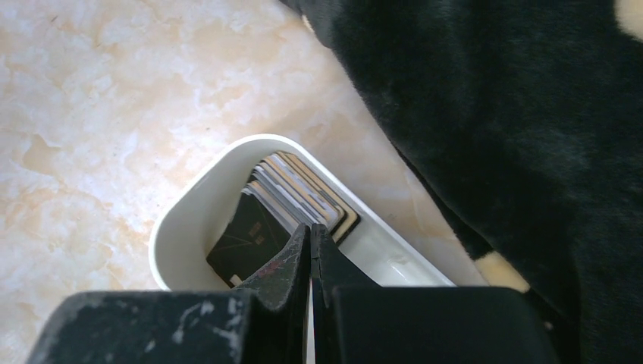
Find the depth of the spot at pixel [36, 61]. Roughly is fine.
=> Approx. 0.29 m.
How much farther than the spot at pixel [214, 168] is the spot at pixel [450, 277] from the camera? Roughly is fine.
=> Approx. 0.05 m.
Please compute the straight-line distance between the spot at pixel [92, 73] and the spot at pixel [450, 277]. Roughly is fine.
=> Approx. 0.34 m.
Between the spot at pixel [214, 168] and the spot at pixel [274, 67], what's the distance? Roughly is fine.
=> Approx. 0.14 m.
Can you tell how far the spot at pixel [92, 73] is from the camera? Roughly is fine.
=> Approx. 0.29 m.
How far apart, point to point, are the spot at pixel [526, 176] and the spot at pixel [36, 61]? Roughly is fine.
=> Approx. 0.40 m.
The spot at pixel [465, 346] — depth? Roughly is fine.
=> Approx. 0.03 m.
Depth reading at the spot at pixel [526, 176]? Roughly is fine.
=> Approx. 0.18 m.
